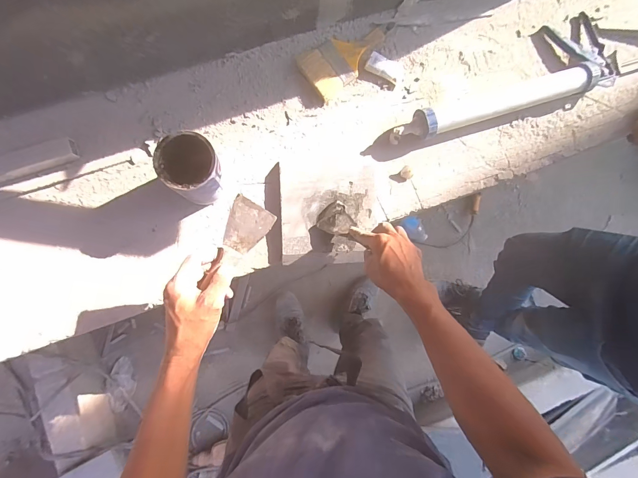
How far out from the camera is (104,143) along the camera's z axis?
0.648 metres

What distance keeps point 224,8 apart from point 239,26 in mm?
41

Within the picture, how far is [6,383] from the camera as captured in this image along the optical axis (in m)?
1.283

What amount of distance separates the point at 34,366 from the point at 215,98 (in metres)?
1.151

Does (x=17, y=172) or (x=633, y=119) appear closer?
(x=17, y=172)

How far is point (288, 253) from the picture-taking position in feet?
2.049

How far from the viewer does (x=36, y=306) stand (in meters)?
0.608

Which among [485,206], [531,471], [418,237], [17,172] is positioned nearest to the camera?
[531,471]

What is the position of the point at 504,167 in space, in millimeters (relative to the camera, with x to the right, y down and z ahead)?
(414, -159, 704)

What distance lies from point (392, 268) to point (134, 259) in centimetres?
49.9

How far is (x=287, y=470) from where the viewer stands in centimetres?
27.9

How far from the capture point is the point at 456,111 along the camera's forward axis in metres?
0.699

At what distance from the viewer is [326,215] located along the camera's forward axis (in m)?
0.634

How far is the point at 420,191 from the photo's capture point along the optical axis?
2.231 feet

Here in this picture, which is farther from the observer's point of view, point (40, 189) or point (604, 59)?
point (604, 59)

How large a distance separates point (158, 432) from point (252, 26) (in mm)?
693

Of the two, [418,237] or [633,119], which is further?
[418,237]

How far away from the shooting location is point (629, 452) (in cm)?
131.8

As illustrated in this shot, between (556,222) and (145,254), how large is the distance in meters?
1.761

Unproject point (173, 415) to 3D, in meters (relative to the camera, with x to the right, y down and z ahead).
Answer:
(-0.166, 0.201, 0.361)

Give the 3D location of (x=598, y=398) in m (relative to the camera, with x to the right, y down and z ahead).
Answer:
(1.164, 0.664, 1.318)

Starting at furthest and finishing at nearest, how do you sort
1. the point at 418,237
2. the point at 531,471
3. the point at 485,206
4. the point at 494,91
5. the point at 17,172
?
the point at 485,206
the point at 418,237
the point at 494,91
the point at 17,172
the point at 531,471

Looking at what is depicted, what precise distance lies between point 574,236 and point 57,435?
173.1 cm
